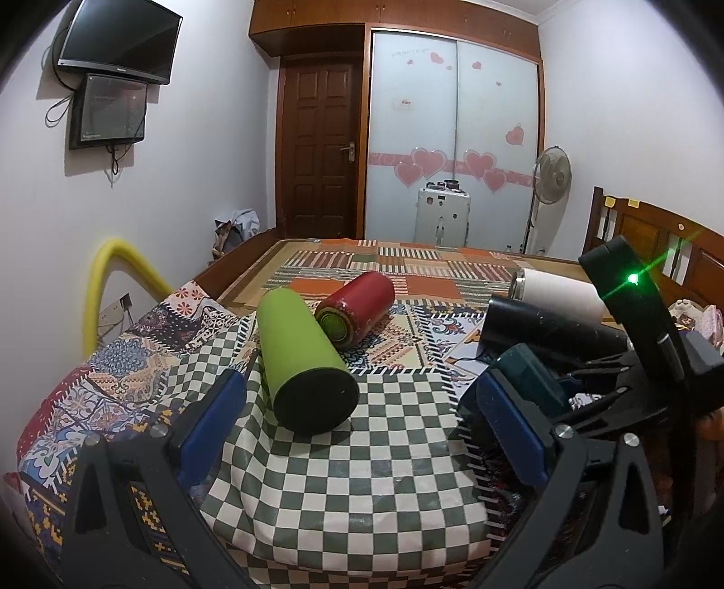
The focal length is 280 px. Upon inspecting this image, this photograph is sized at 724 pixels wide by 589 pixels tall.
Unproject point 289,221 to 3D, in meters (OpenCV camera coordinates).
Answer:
(-0.782, -0.752, 2.851)

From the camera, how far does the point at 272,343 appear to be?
217mm

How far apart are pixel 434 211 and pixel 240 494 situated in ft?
6.13

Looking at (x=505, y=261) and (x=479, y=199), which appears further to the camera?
(x=479, y=199)

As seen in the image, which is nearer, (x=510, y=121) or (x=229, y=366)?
(x=229, y=366)

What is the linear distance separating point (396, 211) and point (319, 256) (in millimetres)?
1191

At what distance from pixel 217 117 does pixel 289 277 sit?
149.4 centimetres

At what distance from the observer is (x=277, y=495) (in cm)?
14.2

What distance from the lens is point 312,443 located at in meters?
0.19

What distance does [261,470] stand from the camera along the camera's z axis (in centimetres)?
15.2

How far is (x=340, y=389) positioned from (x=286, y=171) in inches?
113.09

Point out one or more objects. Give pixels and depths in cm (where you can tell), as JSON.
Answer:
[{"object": "yellow curved tube", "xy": [93, 287]}, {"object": "green bottle", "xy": [303, 358], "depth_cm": 18.8}, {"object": "wooden headboard", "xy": [679, 254]}]

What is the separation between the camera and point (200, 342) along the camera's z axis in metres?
0.47

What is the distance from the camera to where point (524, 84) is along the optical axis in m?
1.56

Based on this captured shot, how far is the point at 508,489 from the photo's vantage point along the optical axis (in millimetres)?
138

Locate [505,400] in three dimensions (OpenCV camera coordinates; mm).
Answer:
(50, 38, 83)

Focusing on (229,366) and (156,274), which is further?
(156,274)

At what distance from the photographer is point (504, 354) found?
17.7cm
